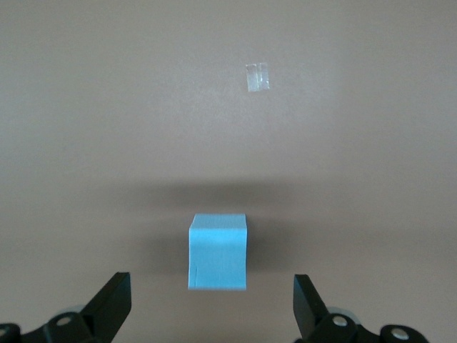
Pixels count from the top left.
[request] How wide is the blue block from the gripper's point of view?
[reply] I'd estimate 56 mm.
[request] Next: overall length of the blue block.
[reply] Around 81 mm long.
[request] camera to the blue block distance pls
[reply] It's about 274 mm away.
